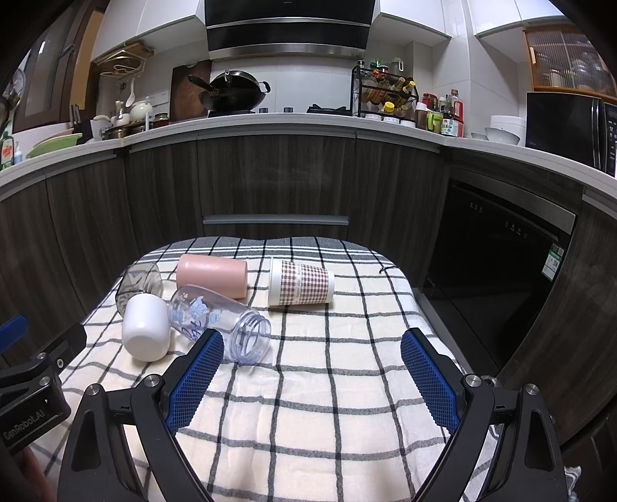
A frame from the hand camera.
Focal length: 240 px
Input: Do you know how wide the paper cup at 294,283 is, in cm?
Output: 5.8 centimeters wide.
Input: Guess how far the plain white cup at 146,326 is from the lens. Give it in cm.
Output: 21.6 centimeters or so.
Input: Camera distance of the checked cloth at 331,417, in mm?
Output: Estimated at 203 millimeters.
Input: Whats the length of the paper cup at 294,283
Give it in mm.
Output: Best guess, 93 millimeters.
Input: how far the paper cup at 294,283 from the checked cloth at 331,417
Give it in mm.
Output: Straight line: 185 millimeters.
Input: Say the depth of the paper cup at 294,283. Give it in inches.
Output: Estimated at 13.0 inches.
